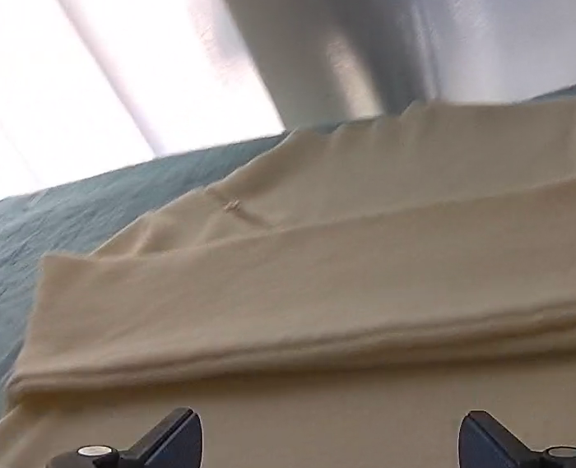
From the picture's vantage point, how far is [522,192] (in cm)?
27.9

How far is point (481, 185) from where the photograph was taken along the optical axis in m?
0.328

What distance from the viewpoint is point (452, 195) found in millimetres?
334

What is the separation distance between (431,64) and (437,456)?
40.6 cm

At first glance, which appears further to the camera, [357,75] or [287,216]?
[357,75]

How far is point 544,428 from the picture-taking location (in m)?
0.189

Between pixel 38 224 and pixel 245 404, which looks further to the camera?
pixel 38 224

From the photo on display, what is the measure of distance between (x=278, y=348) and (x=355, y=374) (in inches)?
1.46

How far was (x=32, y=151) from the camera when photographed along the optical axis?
766 millimetres

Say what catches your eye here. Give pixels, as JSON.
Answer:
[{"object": "folded band", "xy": [402, 290]}]

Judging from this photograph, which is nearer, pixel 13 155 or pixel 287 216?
pixel 287 216

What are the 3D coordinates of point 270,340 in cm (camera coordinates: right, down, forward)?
(-0.8, 4.7, 27.3)

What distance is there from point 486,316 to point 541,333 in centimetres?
2.3

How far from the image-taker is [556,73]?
485 mm

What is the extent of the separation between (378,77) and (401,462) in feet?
1.314

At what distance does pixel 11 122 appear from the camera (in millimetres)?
741

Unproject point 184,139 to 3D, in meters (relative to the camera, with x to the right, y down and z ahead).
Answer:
(-0.112, -0.103, 0.658)

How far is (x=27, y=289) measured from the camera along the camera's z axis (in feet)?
1.722
